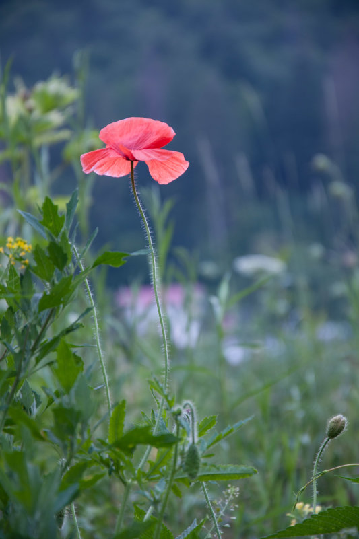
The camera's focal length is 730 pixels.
The scene depth at the green stem with hairs at [157, 303] is 406 mm.
The scene depth at the green leaf at [221, 473] is 377 mm.
The distance from the camera to the poppy petal at [137, 133] comes out to 422 mm.
As the crow flies, the red poppy flower at [136, 150] to the poppy petal at [137, 133] is 10 mm.
Out of the red poppy flower at [136, 150] and the spot at pixel [66, 371], closest to the camera is the spot at pixel [66, 371].
The spot at pixel [134, 149] appears at a camera distance of 427 mm.
As the crow flies, the green stem with hairs at [157, 303] to the green leaf at [221, 473] is 97 mm.
